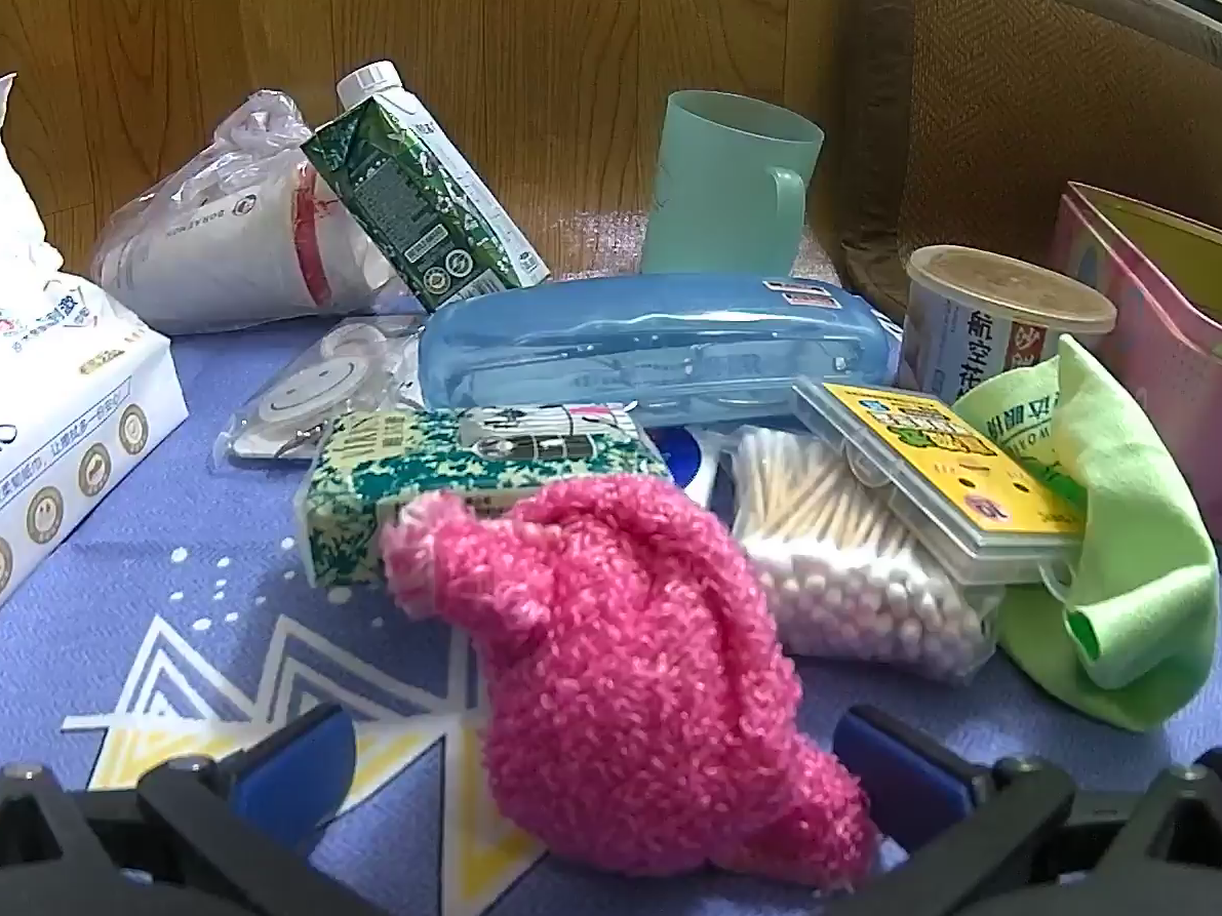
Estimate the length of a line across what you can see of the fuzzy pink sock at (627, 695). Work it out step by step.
Physical span ≈ 4.7 cm
Opposite edges: (485, 767), (774, 622)
Apparent span = √((774 - 485)² + (767 - 622)²) = 323 px
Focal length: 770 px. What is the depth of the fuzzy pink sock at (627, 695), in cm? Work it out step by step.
Distance from the camera = focal length × physical span / apparent span = 770 × 4.7 / 323 = 11.2 cm
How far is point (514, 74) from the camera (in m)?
0.382
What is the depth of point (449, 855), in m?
0.129
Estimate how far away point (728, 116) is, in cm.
35.0
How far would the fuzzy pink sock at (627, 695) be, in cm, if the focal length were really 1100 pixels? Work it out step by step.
Distance from the camera = focal length × physical span / apparent span = 1100 × 4.7 / 323 = 16.0 cm
